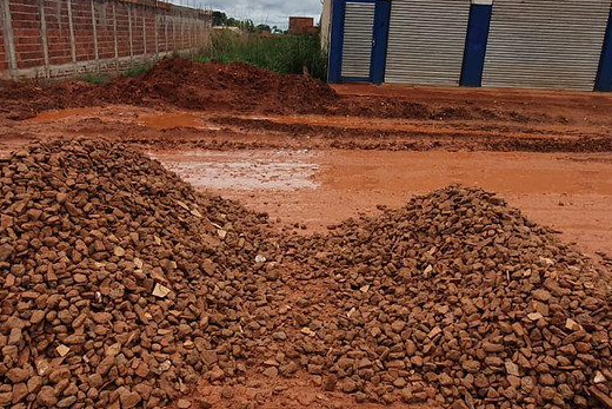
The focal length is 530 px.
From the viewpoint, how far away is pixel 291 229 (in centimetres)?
555

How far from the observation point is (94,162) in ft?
15.0

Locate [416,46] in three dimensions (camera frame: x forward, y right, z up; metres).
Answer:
(14.81, 3.12, 4.47)

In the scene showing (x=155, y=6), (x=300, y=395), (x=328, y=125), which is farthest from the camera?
(x=155, y=6)

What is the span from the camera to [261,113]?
1154 centimetres

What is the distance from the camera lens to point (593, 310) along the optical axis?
3.38 m

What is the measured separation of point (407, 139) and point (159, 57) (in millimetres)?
15131

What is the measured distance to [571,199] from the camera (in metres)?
6.71

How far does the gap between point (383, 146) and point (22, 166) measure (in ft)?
20.3

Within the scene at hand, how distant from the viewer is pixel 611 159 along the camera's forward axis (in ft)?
28.9

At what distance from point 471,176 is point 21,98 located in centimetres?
946

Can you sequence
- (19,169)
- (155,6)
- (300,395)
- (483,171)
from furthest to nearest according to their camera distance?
1. (155,6)
2. (483,171)
3. (19,169)
4. (300,395)

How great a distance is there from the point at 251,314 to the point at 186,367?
775mm

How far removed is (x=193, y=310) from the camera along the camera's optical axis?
373 cm

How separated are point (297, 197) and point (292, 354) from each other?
317 cm

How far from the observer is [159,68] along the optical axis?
1391 centimetres

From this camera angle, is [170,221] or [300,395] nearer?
[300,395]

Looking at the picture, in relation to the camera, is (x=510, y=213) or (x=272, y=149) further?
(x=272, y=149)

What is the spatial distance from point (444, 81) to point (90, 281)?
1360cm

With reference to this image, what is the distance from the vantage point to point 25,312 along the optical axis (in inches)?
121

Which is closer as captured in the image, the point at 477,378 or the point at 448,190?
the point at 477,378

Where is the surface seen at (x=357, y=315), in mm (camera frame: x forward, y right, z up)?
(3961, 383, -825)

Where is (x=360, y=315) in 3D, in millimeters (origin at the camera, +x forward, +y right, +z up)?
(3955, 408, -823)
